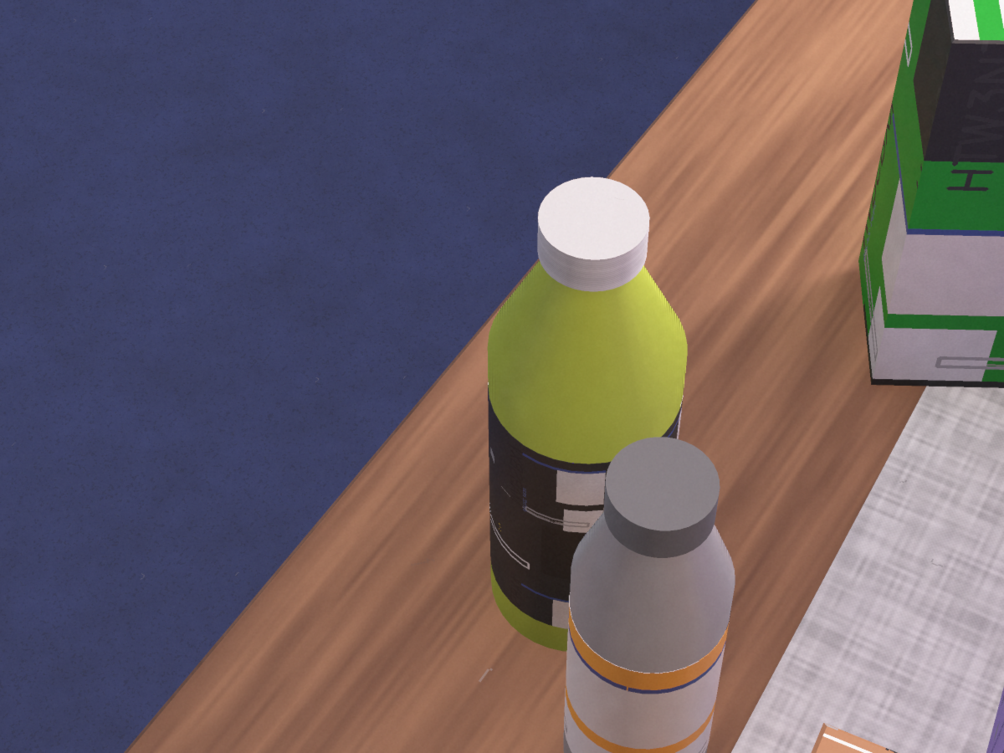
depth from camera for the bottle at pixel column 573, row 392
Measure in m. 0.55 metres
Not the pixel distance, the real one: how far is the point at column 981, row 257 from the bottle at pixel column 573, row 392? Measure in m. 0.19 metres
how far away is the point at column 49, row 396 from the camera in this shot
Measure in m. 1.58 metres
